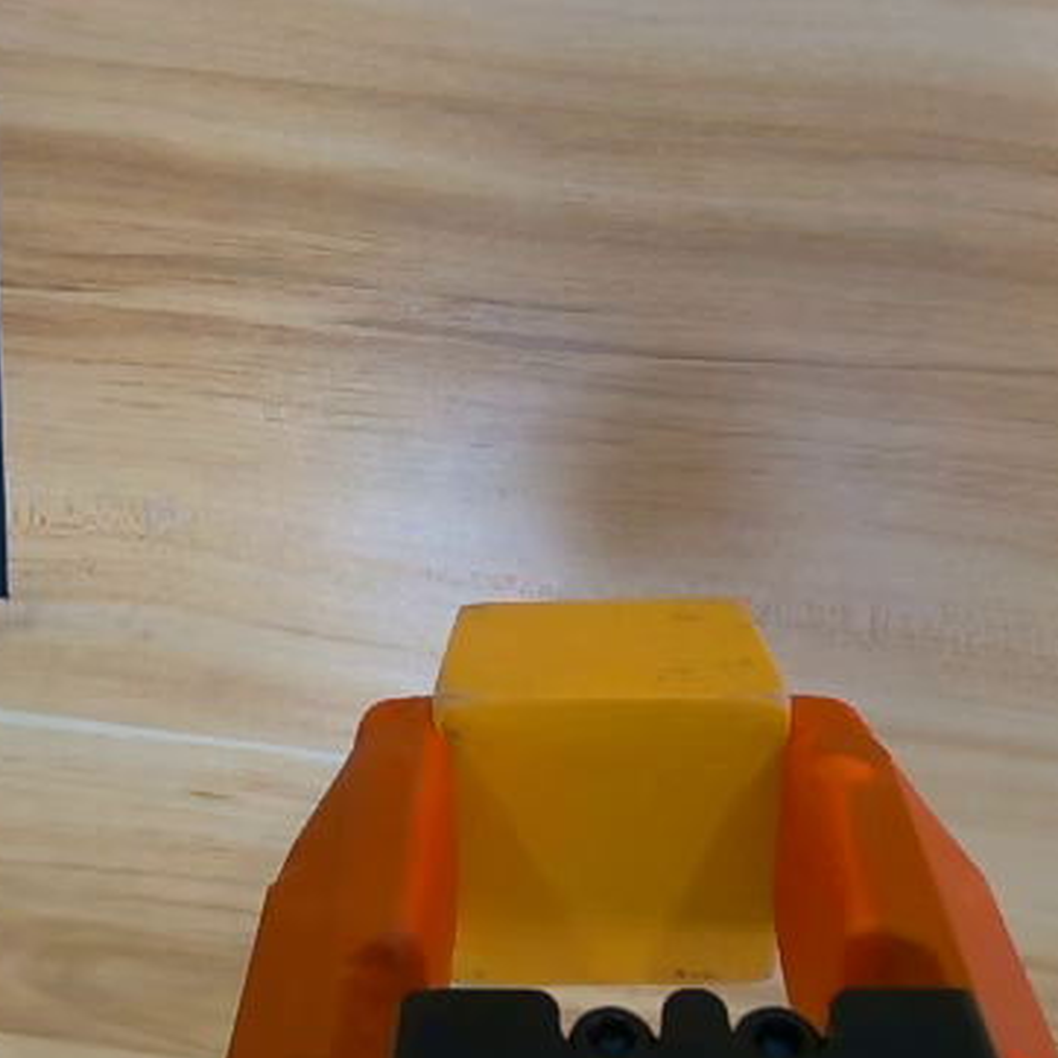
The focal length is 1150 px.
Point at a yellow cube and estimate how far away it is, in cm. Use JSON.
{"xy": [612, 726], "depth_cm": 13.2}
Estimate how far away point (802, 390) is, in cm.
23.1
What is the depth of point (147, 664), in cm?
26.0
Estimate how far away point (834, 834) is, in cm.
11.4
